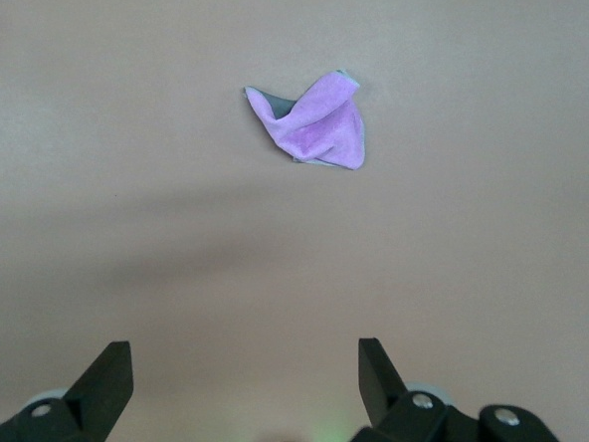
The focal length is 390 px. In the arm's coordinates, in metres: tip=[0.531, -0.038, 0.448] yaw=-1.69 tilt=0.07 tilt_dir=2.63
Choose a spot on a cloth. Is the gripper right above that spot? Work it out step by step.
Cloth: pixel (317, 127)
Spot straight below the gripper: (270, 190)
Offset right in the picture ≈ 0.070 m
Offset up in the picture ≈ 0.096 m
Picture right, in the arm's axes = (cos(yaw), sin(yaw)) = (cos(-1.69), sin(-1.69)) = (-0.119, -0.993)
Picture up, in the arm's axes = (-sin(yaw), cos(yaw)) = (0.993, -0.119)
Move = offset right × picture right + offset up × picture up = 0.070 × (-0.119, -0.993) + 0.096 × (0.993, -0.119) = (0.087, -0.081) m
Target = tip + move = (0.531, -0.038) + (0.087, -0.081) = (0.618, -0.119) m
Distance to move = √(0.087² + (-0.081)²) = 0.119 m
Lined up (within 0.02 m)? 0.119 ≥ 0.02, so no
